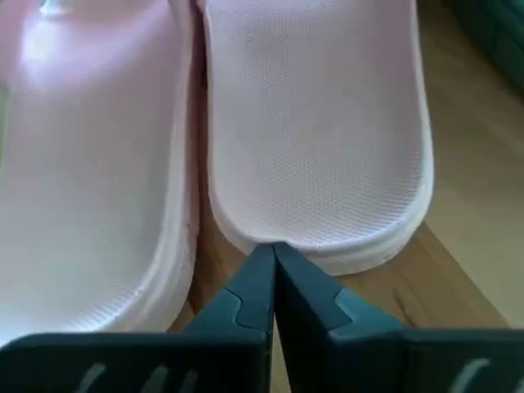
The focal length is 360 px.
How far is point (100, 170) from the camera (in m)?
0.135
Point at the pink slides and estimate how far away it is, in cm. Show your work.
Position in the image: (313, 131)
Opposite edges: (210, 139), (430, 133)
Apparent size = √((430 − 210)² + (139 − 133)²) = 220 px
Actual size ≈ 7.0 cm
Distance from the camera = focal length × actual size / apparent size = 360 × 7.0 / 220 = 11.5 cm
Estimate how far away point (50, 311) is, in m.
0.115
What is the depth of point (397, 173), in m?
0.105
